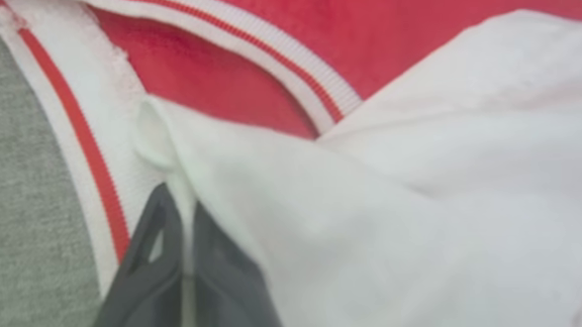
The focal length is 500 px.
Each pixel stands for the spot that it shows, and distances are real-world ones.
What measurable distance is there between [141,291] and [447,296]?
6.2cm

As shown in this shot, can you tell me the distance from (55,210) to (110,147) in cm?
1.8

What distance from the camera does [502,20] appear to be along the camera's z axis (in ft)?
0.464

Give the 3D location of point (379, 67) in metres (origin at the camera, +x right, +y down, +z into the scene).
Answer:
(0.022, -0.024, 0.130)

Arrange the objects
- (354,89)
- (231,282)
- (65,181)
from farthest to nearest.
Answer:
(354,89) > (65,181) > (231,282)

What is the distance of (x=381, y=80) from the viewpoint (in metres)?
0.129

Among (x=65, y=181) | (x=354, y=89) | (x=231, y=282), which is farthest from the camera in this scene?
(x=354, y=89)

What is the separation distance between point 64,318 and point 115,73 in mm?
57

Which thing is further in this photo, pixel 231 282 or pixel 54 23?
pixel 54 23

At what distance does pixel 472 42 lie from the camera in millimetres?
136

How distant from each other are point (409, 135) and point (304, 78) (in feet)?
0.090

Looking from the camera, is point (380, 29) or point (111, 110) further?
point (380, 29)

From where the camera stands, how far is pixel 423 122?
120 millimetres

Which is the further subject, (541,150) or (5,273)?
(541,150)

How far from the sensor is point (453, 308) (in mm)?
105

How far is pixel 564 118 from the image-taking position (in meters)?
0.126

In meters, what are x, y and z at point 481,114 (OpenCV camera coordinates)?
(0.044, -0.011, 0.123)

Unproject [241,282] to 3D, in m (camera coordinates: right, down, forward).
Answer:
(-0.008, 0.019, 0.079)

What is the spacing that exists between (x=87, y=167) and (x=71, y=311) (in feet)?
0.101

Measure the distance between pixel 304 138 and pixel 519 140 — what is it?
4.9 cm

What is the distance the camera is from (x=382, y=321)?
9.9 cm

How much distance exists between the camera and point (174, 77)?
0.390 feet

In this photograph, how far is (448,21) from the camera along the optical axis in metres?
0.141
